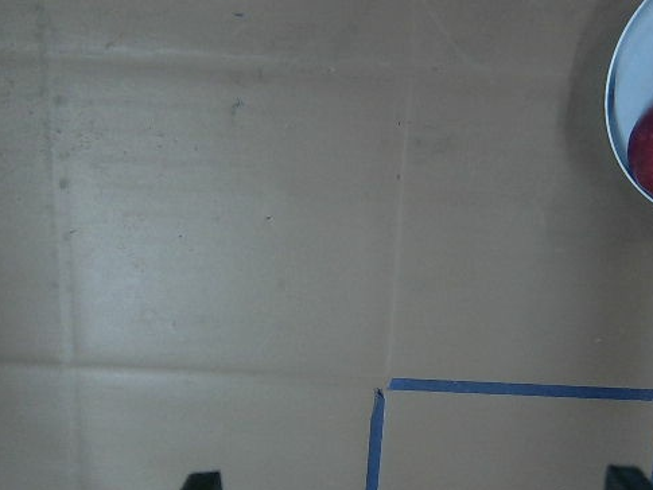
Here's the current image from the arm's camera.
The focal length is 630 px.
| point x=628, y=78–point x=18, y=31 distance (cm) | 42 |
| point x=628, y=78 camera range (cm) | 42 |
| Euclidean distance point x=444, y=269 to point x=288, y=181 (cm) | 13 |
| distance point x=645, y=178 to point x=440, y=125 (cm) | 14 |
| point x=440, y=125 z-depth (cm) | 44 |
| distance camera to point x=444, y=269 (cm) | 47 |
| point x=645, y=178 distance to camera (cm) | 41 |
| depth to point x=18, y=31 (cm) | 44 |
